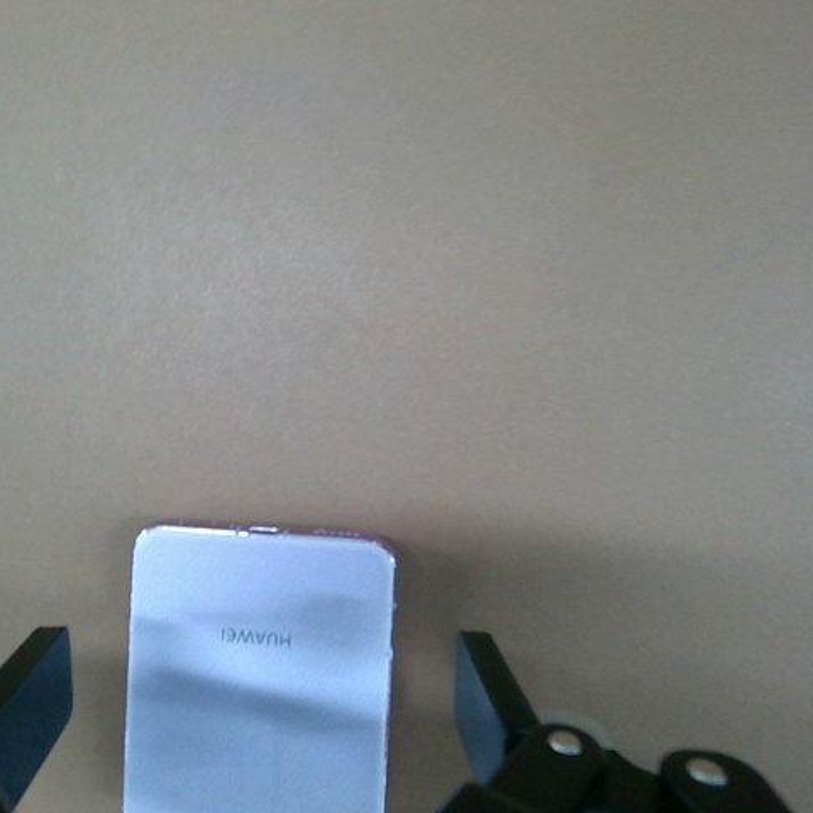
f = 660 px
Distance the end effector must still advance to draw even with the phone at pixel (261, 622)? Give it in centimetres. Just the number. 1.8
